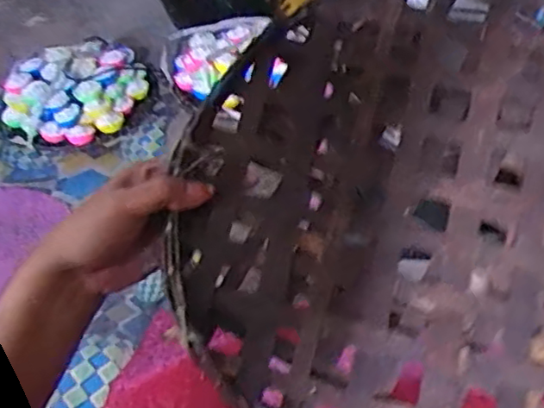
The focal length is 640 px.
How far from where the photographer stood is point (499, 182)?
1.332ft

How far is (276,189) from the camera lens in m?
0.413

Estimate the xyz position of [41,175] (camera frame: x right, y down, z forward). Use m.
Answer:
(-0.470, -0.058, 1.307)

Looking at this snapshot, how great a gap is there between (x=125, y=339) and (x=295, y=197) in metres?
0.704

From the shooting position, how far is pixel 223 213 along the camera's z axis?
1.334 ft

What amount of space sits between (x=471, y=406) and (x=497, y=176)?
0.146 meters

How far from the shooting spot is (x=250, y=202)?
0.411 meters

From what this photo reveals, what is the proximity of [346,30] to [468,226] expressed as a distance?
16.0 cm

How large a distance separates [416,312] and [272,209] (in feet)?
0.362

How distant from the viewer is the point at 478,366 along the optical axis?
1.188 ft

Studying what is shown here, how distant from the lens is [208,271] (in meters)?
0.389

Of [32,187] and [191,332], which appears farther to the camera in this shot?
[32,187]

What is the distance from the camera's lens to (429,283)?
1.248ft

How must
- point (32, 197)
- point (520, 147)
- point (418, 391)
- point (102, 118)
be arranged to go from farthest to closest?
point (102, 118)
point (32, 197)
point (520, 147)
point (418, 391)

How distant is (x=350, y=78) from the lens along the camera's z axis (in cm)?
44.0

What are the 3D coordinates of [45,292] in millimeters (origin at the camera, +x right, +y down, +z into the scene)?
(-147, 58, 414)

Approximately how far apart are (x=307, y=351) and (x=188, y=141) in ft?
0.503

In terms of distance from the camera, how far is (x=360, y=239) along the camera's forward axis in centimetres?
39.3

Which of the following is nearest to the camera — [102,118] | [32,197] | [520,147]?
[520,147]

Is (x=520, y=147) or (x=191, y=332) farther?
(x=520, y=147)

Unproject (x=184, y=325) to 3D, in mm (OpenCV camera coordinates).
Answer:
(-51, 71, 371)

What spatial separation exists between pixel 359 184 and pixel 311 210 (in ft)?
0.115

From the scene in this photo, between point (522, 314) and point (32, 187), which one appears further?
point (32, 187)
